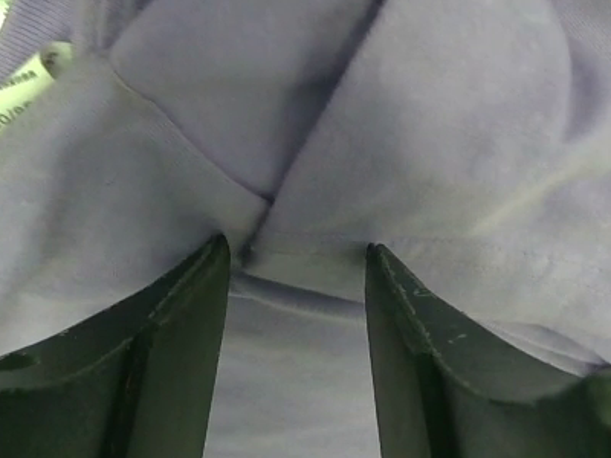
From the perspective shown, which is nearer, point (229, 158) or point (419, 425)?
point (419, 425)

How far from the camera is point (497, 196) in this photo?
147 millimetres

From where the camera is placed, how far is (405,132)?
135 mm

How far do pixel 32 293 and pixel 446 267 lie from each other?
0.346ft

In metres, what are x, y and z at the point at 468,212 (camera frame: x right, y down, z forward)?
(0.041, -0.004, 0.151)

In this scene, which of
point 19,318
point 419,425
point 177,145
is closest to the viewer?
point 419,425

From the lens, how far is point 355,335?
18.1cm

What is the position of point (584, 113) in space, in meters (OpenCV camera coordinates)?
(0.070, -0.029, 0.147)

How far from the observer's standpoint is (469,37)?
130 millimetres

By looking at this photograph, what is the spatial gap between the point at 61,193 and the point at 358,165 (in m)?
0.07

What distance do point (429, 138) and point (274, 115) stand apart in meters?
0.04

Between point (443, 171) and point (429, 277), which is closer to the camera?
point (443, 171)

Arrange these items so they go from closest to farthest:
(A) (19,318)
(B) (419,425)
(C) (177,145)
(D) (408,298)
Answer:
(B) (419,425) < (D) (408,298) < (C) (177,145) < (A) (19,318)

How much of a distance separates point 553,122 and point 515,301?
5.7cm

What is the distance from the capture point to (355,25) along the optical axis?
0.418ft

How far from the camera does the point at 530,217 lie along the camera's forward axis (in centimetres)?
15.9

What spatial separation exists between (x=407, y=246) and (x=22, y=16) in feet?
0.34

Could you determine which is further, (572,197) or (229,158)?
(572,197)

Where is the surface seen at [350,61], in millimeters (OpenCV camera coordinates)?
(10, -37, 129)

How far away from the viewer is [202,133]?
0.13 m

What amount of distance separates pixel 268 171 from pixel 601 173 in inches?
3.48

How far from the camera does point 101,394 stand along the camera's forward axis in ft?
0.22

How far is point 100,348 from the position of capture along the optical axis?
0.271 feet
